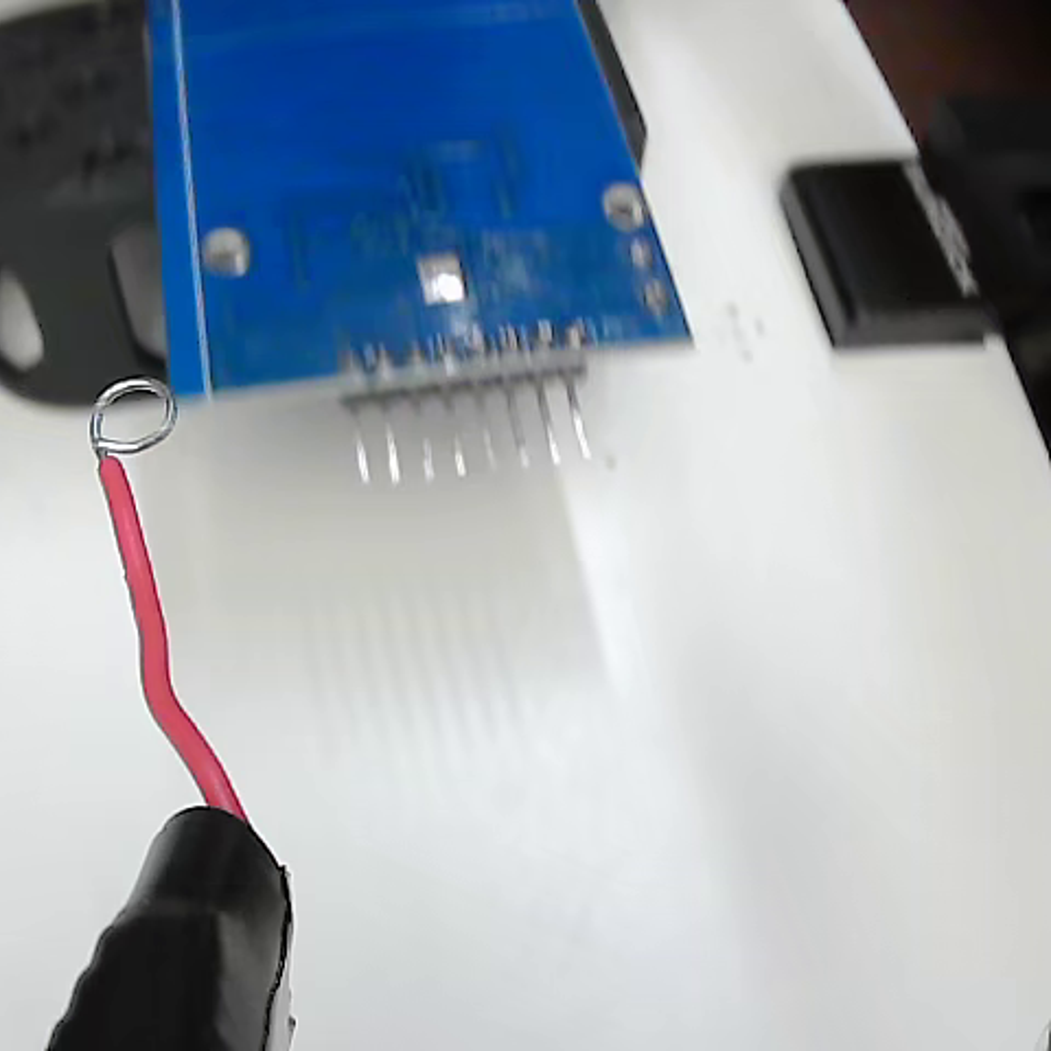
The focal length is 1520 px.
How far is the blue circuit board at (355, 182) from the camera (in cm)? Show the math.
Actual span ≈ 8.8 cm
Opposite edges: (162, 198), (631, 161)
Apparent span = sqrt((631 - 162)^2 + (198 - 161)^2) = 470 px
Distance from the camera = focal length * actual span / apparent span = 1520 * 8.8 / 470 = 28.5 cm
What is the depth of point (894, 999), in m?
0.266
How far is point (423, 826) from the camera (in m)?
0.285
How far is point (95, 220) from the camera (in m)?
0.285
